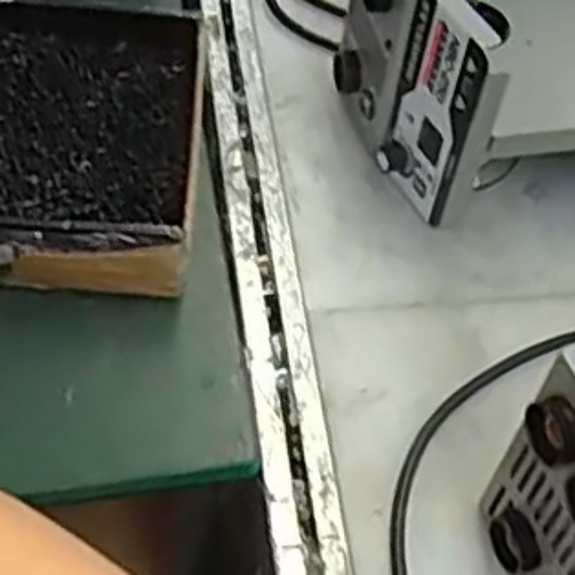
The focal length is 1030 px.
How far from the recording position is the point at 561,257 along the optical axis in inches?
26.53

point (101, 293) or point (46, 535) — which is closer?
point (46, 535)

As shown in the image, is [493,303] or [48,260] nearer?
[48,260]

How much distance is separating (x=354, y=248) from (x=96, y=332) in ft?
0.569

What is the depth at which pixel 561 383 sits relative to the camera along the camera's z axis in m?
0.463

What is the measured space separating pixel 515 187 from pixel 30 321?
335mm

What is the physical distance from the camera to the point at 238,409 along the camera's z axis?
58.0 centimetres

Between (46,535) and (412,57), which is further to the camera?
(412,57)

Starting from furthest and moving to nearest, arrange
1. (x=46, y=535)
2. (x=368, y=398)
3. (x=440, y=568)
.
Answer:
1. (x=368, y=398)
2. (x=440, y=568)
3. (x=46, y=535)

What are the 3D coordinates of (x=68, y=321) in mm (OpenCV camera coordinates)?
(-128, 19, 612)

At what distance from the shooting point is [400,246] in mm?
670

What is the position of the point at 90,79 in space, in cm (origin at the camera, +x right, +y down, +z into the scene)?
(-13.3, -14.1, 69.5)

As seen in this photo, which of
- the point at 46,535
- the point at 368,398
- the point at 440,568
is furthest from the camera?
the point at 368,398

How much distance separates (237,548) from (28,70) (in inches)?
13.40

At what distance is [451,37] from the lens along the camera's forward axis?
1.937ft

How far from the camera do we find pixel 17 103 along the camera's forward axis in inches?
26.63

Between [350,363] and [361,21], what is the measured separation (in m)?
0.252

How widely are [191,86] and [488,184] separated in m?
0.212

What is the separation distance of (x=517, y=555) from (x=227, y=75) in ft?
1.348

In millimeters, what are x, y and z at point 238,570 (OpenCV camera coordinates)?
(-30, 178, 666)

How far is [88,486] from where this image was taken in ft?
1.795

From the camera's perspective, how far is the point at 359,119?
71.6cm

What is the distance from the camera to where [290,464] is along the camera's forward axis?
576 millimetres
